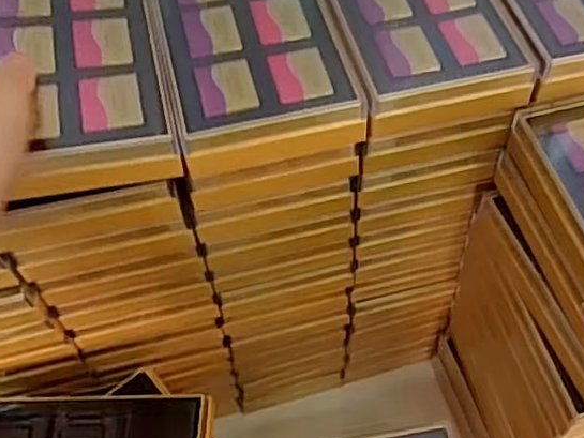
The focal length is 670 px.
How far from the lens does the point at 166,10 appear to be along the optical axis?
434 mm

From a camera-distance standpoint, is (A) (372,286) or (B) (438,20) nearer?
(B) (438,20)

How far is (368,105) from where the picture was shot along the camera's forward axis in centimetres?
38.6

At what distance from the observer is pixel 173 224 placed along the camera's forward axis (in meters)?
0.43

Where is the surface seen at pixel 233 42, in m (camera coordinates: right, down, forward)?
(-0.034, -0.106, 0.414)

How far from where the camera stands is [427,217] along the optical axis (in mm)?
507

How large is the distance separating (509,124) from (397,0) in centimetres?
10.8

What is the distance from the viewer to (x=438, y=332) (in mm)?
672

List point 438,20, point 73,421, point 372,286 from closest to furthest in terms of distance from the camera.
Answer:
point 438,20 → point 73,421 → point 372,286

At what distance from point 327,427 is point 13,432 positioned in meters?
0.33

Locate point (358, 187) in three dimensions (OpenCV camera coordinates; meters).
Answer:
(0.044, -0.021, 0.446)

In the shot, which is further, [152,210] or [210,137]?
[152,210]

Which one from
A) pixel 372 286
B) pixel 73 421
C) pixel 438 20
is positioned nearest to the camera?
pixel 438 20

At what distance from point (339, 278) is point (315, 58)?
19.9 cm

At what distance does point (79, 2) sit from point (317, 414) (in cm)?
49.1

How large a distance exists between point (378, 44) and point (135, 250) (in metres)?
0.20

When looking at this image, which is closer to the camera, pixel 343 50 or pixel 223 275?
pixel 343 50

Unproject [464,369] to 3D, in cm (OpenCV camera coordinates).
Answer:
(16.8, 14.8, 64.2)

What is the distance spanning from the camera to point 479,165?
1.505 feet

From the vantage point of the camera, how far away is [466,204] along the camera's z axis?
1.629ft

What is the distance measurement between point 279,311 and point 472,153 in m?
0.21

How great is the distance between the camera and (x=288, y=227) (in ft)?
1.53

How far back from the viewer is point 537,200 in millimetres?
411
